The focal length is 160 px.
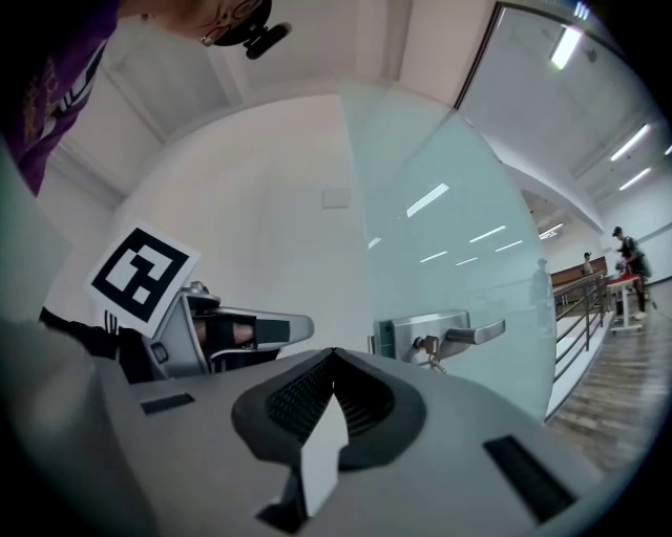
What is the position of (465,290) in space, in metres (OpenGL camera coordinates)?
(0.302, -0.045, -0.303)

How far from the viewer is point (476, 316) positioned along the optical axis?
0.280 metres

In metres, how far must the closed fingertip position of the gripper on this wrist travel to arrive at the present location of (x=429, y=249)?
0.339

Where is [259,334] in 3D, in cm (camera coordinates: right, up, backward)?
(-6.1, -5.3, -11.8)

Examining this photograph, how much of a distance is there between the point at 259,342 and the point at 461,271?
420 millimetres

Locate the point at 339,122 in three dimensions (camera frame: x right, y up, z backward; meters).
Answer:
(0.020, 0.575, -0.482)

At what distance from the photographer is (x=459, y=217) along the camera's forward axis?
0.363m

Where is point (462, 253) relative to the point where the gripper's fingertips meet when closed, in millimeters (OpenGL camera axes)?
(327, 96, -228)

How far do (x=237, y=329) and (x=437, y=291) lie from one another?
355 mm

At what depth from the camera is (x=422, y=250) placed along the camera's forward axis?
1.096 feet

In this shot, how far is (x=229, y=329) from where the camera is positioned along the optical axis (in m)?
0.107

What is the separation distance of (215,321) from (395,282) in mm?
299

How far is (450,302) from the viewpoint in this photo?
0.966 feet

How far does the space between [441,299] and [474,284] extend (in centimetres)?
11.0

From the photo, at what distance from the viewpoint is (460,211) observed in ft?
1.211

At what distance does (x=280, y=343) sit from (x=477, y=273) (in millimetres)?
448

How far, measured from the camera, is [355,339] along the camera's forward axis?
0.275m

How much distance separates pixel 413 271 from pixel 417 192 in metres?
0.229

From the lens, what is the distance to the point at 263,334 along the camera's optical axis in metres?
0.120

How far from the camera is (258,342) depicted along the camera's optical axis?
11.6 cm
